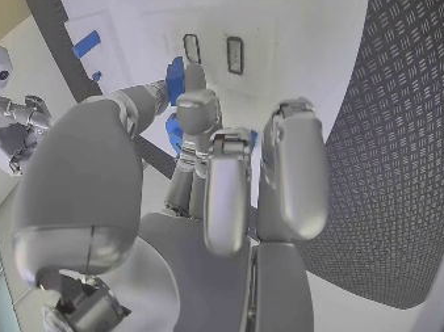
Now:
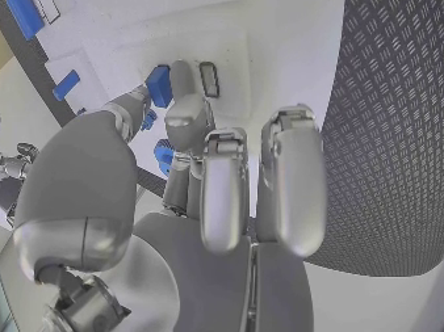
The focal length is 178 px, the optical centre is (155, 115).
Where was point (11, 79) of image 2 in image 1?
[25, 37]
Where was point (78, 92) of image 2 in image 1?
[96, 54]
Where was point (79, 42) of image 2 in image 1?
[105, 3]
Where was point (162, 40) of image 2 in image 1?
[193, 9]
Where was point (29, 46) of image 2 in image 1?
[50, 3]
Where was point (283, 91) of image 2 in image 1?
[303, 79]
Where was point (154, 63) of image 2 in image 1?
[181, 32]
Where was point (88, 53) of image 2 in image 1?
[113, 15]
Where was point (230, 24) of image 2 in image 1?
[262, 5]
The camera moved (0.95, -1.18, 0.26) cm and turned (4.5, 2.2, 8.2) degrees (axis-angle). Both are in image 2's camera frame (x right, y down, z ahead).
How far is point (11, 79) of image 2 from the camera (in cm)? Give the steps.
Same point in image 1: (25, 37)
Lens distortion: too large to triangulate
Estimated depth ≈ 111.8 cm
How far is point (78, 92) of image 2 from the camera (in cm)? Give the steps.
Same point in image 1: (96, 54)
Lens distortion: too large to triangulate
Estimated depth ≈ 26.2 cm
